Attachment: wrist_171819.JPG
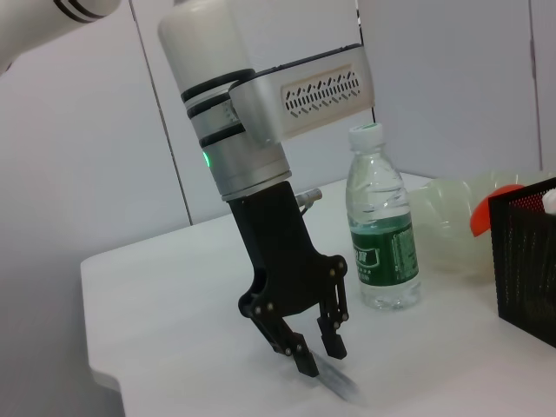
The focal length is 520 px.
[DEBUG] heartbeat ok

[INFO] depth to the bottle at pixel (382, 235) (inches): 19.6
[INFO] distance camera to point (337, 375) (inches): 16.5
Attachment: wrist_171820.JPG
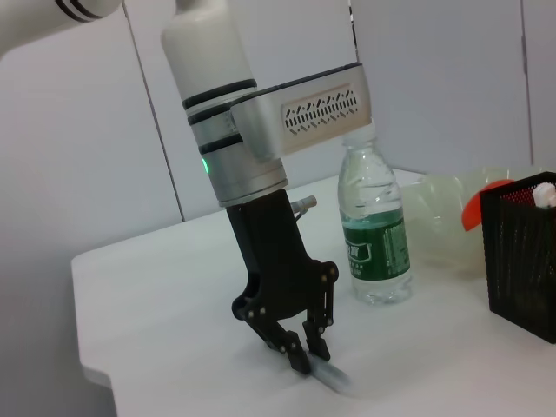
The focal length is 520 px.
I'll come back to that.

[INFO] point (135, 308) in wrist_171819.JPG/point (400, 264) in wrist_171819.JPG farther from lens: point (135, 308) in wrist_171819.JPG
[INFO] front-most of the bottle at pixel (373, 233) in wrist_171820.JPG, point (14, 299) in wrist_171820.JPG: bottle at pixel (373, 233) in wrist_171820.JPG
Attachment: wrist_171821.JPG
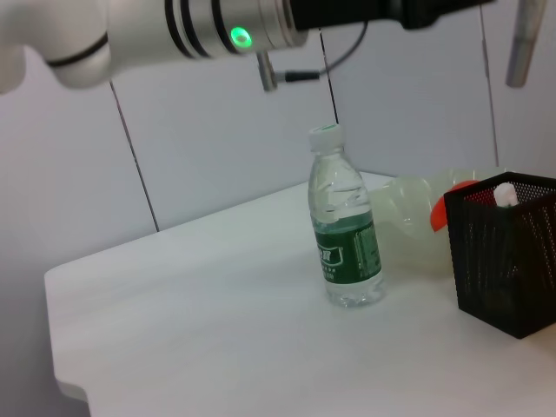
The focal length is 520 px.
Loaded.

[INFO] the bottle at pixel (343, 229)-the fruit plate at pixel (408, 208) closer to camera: bottle
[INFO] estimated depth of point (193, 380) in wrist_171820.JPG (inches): 18.2
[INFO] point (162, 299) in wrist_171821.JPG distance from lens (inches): 25.9
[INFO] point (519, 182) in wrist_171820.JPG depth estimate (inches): 17.7
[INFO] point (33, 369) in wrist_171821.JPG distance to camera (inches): 35.7
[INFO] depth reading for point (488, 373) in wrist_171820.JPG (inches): 15.5
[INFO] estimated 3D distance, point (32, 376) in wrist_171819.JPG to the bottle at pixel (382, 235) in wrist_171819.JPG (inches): 28.3
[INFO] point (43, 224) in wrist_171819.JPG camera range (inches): 34.3
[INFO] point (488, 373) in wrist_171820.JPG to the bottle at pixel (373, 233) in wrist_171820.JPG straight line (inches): 6.2
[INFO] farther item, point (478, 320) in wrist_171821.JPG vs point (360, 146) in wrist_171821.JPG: point (360, 146) in wrist_171821.JPG
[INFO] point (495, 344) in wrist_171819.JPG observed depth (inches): 17.2
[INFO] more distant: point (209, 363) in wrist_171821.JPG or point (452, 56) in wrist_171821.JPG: point (452, 56) in wrist_171821.JPG
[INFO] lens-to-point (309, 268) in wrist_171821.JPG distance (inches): 25.6
